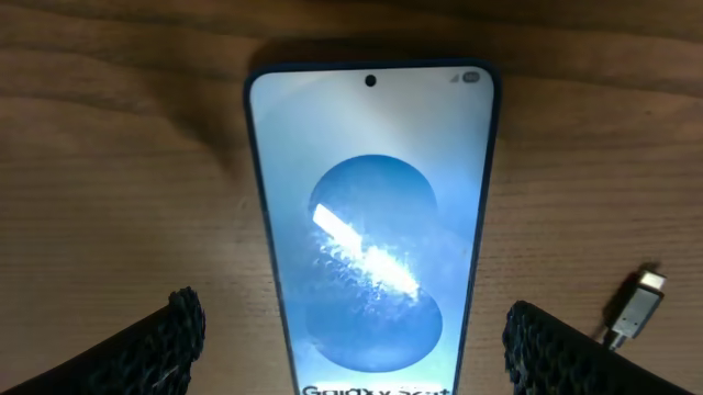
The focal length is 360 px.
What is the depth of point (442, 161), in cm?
11.6
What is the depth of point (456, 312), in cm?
14.5
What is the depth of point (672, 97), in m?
0.113
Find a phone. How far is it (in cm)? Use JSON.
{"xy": [371, 132], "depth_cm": 11.1}
